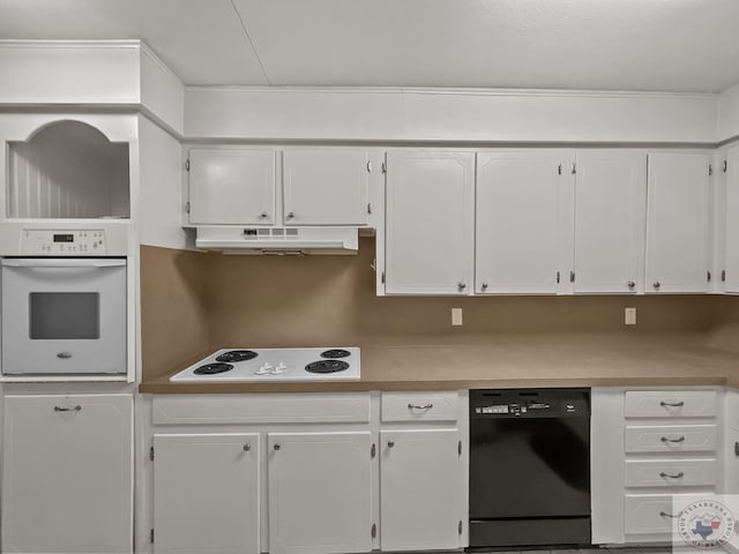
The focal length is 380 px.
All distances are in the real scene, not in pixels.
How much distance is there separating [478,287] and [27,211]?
2302mm

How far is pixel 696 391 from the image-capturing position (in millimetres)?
1851

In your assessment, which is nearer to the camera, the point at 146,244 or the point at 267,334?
the point at 146,244

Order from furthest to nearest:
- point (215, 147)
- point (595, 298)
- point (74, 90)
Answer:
point (595, 298)
point (215, 147)
point (74, 90)

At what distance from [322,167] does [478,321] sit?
1.39m

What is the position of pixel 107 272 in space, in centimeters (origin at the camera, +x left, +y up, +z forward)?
(117, 2, 170)

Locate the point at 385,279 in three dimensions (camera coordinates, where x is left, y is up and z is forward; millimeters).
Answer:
(-89, -17, 2180)

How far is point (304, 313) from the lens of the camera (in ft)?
8.16

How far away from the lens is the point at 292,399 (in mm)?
1771

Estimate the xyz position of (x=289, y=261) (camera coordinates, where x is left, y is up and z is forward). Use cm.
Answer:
(52, 10, 248)

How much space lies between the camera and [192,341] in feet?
7.34

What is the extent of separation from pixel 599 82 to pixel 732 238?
1.16 metres

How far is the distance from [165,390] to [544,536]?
1908 millimetres

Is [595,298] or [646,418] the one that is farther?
[595,298]

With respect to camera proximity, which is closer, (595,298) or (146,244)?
(146,244)

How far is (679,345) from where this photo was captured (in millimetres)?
2480

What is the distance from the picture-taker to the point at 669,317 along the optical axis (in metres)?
2.52

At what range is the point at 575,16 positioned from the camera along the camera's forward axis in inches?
59.6

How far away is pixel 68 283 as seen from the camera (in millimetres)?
1692

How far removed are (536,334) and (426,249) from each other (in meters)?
1.00

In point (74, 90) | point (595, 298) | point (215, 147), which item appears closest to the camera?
point (74, 90)

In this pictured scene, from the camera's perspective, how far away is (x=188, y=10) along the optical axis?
4.97ft

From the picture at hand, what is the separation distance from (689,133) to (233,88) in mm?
2584
